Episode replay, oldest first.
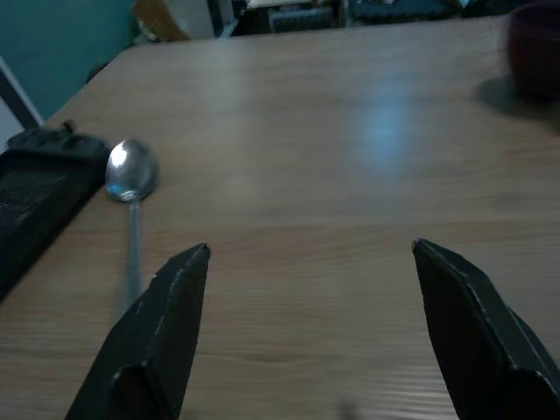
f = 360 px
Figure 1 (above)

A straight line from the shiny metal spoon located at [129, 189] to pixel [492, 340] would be 10.6 in long.
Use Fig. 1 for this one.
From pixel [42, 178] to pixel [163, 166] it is 3.5 in.
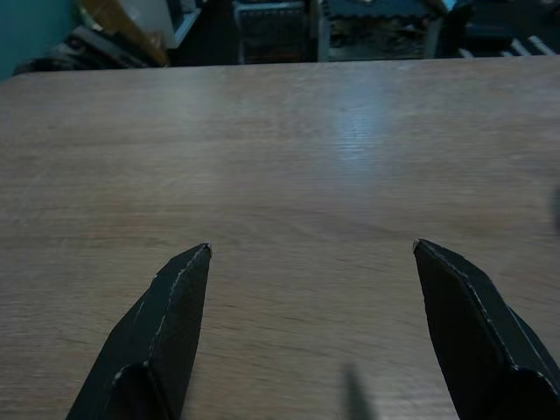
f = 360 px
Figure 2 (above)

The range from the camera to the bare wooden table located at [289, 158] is 10.2 in.
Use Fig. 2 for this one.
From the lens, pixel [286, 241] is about 8.0 in away.
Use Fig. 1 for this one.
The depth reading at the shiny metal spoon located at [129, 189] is 11.1 in.
